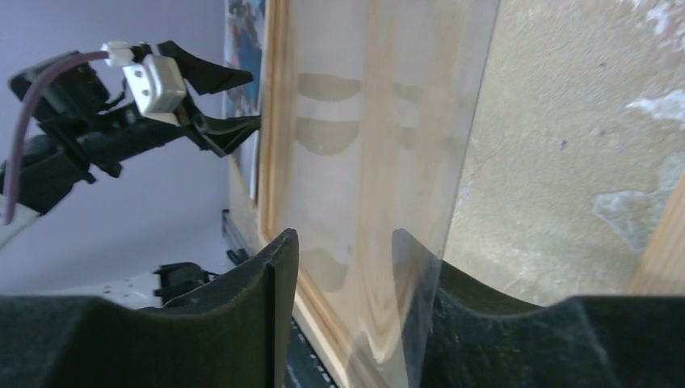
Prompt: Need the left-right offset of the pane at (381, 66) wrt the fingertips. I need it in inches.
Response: 1.0 in right, approximately.

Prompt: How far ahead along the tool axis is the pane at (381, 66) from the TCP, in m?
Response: 0.146 m in the pointing direction.

